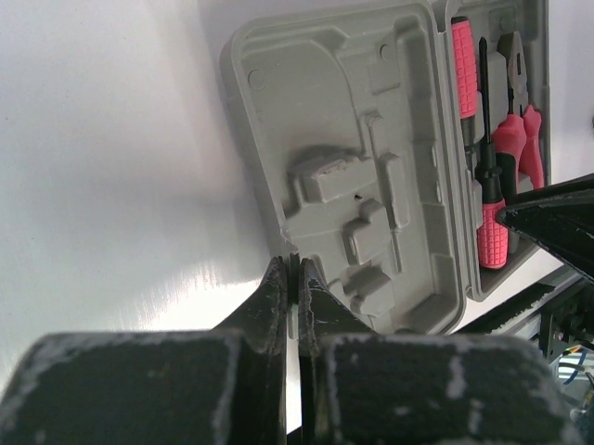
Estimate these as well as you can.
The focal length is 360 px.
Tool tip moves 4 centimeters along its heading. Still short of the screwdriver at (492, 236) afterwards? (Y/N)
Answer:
Y
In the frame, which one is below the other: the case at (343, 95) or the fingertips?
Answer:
the fingertips
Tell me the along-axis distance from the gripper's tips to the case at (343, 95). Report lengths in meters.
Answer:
about 0.083 meters
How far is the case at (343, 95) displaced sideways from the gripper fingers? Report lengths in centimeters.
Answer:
2.5 centimeters right
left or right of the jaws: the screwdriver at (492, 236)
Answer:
right
